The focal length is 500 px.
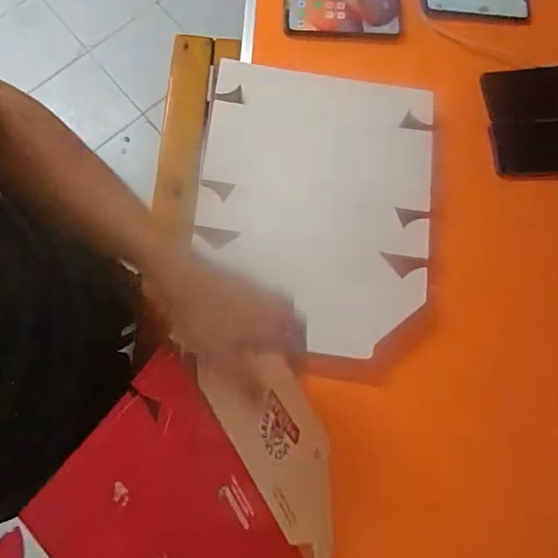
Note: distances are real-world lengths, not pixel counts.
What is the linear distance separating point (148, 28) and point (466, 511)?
1.491 meters

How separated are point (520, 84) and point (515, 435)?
0.524 meters

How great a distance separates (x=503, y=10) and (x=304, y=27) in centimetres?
30.1

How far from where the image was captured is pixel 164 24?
59.12 inches

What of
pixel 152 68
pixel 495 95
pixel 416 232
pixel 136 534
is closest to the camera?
pixel 136 534

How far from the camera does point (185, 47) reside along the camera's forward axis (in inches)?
43.44

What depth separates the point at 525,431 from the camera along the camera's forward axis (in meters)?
0.843

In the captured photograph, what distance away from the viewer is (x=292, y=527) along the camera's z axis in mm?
550

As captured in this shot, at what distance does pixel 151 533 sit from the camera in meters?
0.417

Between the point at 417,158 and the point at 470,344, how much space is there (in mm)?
375

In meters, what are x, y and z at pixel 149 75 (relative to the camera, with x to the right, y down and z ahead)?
(-0.421, -0.667, 1.480)

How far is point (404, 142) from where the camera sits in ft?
2.158

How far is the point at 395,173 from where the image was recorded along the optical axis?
65.5cm

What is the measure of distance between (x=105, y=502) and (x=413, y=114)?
0.567m

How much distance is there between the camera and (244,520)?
1.631 ft

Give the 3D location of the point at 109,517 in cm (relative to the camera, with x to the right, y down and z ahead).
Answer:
(-12.8, 16.7, 39.1)

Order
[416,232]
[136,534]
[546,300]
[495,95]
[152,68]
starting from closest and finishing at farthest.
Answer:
1. [136,534]
2. [416,232]
3. [495,95]
4. [546,300]
5. [152,68]

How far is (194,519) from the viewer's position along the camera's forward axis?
457 mm

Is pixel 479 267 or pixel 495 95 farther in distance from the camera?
pixel 479 267

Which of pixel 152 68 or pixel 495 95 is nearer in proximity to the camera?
pixel 495 95

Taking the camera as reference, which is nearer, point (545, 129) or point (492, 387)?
point (545, 129)

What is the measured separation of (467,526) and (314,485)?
0.337 m

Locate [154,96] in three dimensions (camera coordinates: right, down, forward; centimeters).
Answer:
(-40.5, -60.0, 149.1)
